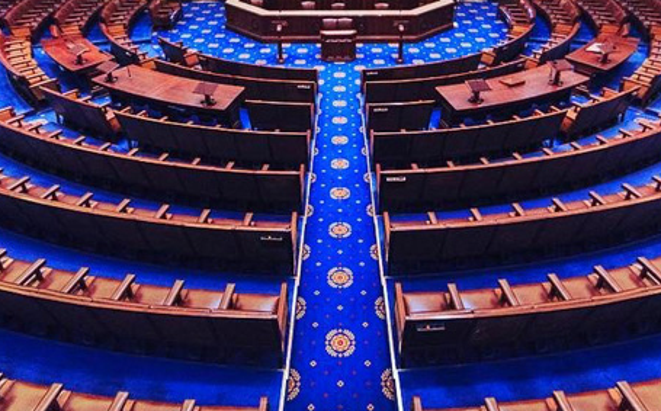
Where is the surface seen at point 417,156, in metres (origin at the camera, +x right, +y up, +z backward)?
(1.11, 0.63, -5.95)

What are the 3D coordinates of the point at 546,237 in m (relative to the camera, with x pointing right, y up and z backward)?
(2.09, -0.30, -4.51)

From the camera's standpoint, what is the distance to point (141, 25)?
13144mm

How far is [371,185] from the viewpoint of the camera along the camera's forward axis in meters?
5.98

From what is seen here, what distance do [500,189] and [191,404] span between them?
3952 millimetres

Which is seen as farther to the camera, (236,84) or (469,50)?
(469,50)

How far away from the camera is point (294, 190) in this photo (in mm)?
5184

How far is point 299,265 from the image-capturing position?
190 inches

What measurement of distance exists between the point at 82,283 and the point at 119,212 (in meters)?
0.90

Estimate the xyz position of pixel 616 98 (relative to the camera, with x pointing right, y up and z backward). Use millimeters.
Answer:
(4104, 1546, -6620)

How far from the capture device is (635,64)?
930 centimetres

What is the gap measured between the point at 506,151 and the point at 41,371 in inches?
225

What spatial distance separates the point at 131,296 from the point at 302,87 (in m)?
4.45

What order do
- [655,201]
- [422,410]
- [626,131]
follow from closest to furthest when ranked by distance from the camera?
[422,410] → [655,201] → [626,131]

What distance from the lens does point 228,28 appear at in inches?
503

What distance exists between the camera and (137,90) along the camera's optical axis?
23.6 feet

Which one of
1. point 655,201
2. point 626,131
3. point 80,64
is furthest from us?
point 80,64

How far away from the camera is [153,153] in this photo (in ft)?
21.8

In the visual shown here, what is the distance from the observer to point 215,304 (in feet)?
12.7

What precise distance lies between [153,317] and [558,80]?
661 centimetres

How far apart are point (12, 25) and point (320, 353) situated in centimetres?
1126

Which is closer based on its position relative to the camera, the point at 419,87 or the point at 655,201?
the point at 655,201

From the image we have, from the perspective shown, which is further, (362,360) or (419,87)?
(419,87)
